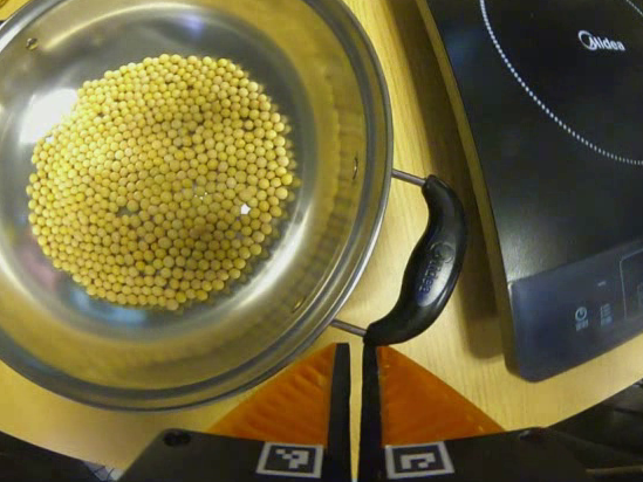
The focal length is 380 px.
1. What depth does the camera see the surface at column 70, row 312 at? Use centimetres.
19.0cm
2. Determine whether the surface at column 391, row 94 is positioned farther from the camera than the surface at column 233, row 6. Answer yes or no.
Yes
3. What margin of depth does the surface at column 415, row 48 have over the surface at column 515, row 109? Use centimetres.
6.4cm
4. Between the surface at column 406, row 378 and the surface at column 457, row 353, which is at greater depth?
The surface at column 457, row 353
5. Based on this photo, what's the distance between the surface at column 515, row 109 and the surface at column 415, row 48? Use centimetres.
11.0cm
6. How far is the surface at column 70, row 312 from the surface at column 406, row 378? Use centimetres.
19.4cm
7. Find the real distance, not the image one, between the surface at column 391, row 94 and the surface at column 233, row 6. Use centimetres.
12.8cm
